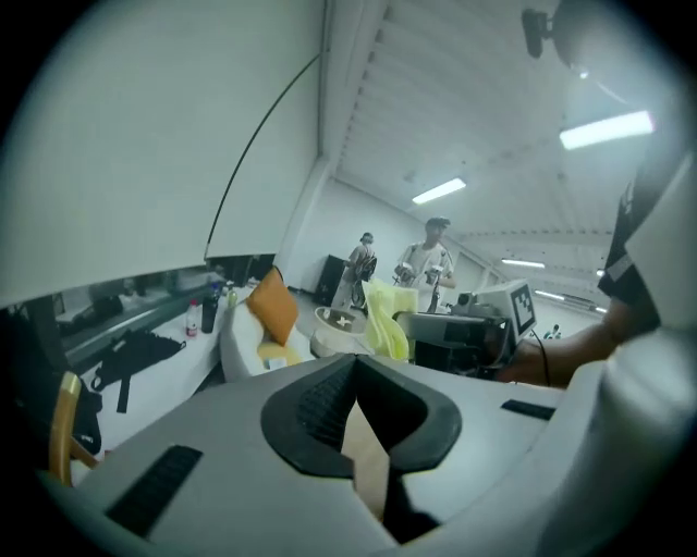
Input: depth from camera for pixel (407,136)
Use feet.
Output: 5.7 feet
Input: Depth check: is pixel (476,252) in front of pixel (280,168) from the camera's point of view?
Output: no
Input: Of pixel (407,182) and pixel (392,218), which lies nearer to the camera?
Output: pixel (407,182)
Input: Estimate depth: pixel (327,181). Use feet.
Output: 10.6 feet
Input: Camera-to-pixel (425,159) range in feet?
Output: 6.6 feet
